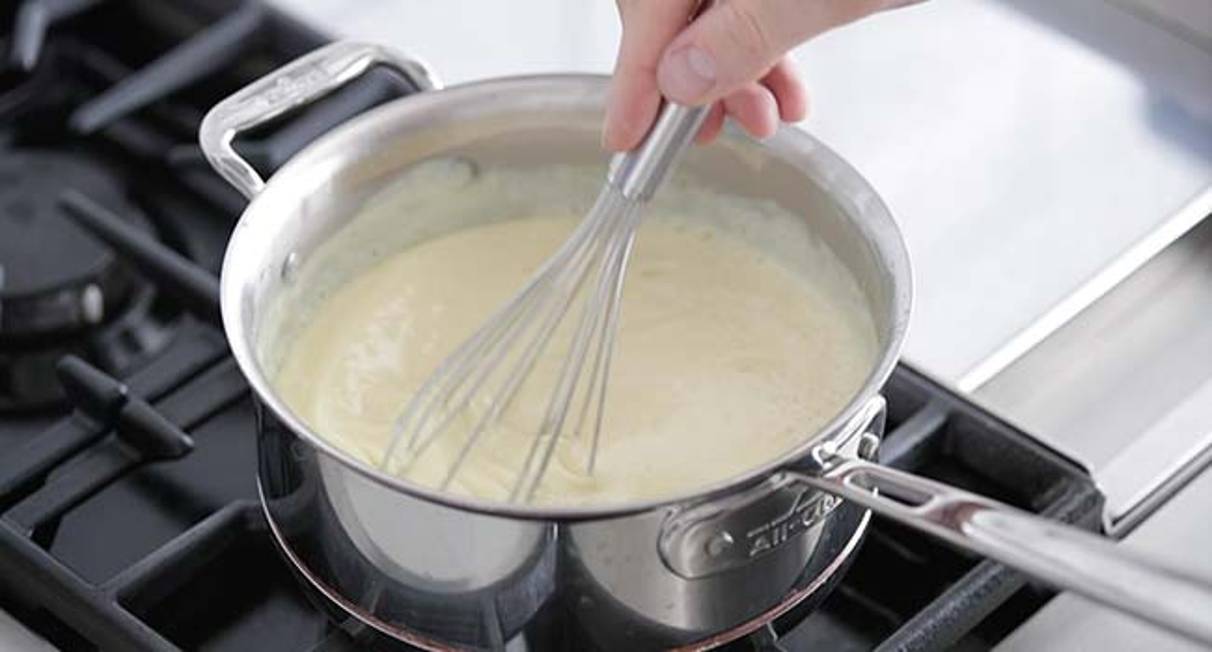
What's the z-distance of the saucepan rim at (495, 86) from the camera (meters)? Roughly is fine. It's about 0.97 m away.
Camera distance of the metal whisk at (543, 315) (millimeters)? About 980 mm.
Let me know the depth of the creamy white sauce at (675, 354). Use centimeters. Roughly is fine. Looks like 98 cm.
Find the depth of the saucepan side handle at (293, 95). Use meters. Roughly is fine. About 0.96 m from the camera.
